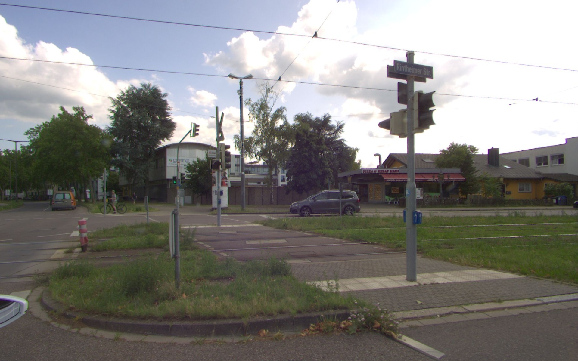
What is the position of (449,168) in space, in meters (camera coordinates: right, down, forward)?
(19.71, -2.14, 36.52)

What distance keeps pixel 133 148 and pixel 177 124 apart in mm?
7668

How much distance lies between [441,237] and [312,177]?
20.2 m

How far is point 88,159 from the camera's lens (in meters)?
40.0

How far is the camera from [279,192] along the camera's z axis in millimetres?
37158

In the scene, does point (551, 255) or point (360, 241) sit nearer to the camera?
point (551, 255)

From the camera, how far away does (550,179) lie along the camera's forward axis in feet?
127

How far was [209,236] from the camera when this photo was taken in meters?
10.3

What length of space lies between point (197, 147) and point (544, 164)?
57.9 m

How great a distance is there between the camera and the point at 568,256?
6.56 meters

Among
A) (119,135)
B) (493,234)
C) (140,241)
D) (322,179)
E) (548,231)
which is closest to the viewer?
(140,241)

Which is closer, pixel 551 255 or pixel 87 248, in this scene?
pixel 551 255

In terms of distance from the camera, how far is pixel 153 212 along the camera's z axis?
78.6 ft

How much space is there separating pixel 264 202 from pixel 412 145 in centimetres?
3346

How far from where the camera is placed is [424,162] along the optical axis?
43.3 meters

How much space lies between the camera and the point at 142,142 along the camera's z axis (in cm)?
4308

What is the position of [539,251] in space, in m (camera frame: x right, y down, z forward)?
(6.08, 1.53, 7.18)

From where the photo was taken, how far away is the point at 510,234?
10450 millimetres

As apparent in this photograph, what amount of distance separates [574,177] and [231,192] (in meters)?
46.1

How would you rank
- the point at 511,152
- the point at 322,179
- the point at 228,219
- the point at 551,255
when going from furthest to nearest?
the point at 511,152, the point at 322,179, the point at 228,219, the point at 551,255

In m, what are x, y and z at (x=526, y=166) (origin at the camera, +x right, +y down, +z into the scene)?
(35.36, -2.82, 44.16)

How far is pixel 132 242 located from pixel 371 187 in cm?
3114

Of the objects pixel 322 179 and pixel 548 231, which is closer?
pixel 548 231
